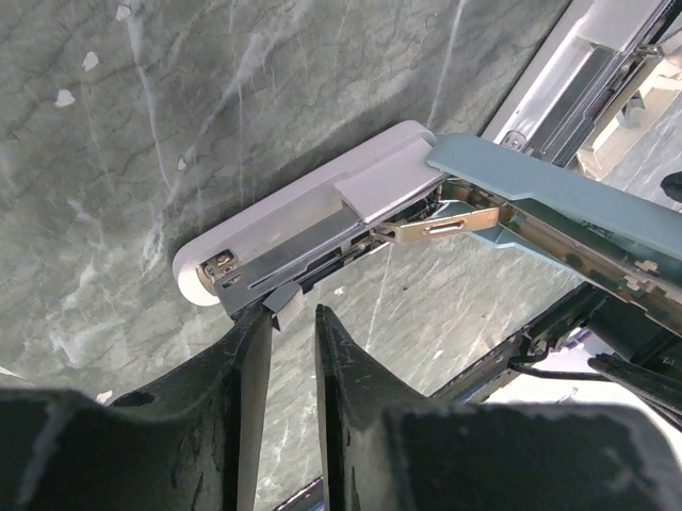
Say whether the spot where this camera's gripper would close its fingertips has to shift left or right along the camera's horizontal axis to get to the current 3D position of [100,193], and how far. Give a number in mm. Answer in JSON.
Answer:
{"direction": "left", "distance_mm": 51}

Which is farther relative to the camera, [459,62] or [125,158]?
[459,62]

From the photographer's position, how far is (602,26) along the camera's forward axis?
0.178 metres

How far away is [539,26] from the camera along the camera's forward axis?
0.184 m

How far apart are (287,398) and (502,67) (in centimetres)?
19.9

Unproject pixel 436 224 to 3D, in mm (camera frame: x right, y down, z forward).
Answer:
(31, -10, 154)

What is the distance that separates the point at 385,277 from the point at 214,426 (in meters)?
0.176

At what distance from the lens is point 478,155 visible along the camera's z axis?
0.153 metres

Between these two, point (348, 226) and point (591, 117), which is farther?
point (591, 117)

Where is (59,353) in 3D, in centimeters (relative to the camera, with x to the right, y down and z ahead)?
(-9.6, 3.4, 15.0)

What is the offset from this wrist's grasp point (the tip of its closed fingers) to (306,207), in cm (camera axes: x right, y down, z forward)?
(0.4, -3.5, 0.8)

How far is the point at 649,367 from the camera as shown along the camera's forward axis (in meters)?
0.424

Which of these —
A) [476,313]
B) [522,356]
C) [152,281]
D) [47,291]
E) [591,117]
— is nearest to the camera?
[47,291]

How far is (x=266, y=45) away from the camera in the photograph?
0.125m

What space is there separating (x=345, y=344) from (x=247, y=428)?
0.094ft

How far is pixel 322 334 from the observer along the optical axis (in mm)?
114

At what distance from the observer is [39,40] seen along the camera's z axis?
3.72 inches

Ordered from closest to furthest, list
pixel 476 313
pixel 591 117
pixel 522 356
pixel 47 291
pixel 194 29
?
pixel 194 29, pixel 47 291, pixel 591 117, pixel 476 313, pixel 522 356

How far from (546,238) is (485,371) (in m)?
0.330

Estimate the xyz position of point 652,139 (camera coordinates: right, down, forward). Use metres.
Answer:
(0.208, -0.077, 0.320)

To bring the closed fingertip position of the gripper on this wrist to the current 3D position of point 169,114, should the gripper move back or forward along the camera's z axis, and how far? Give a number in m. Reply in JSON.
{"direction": "back", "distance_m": 0.027}

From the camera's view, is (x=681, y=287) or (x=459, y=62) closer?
(x=681, y=287)

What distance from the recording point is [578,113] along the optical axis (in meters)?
0.186

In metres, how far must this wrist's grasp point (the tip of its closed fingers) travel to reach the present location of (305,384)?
0.130

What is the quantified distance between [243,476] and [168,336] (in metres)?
0.093

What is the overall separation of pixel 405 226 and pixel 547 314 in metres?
0.346

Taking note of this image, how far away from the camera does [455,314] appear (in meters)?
0.324
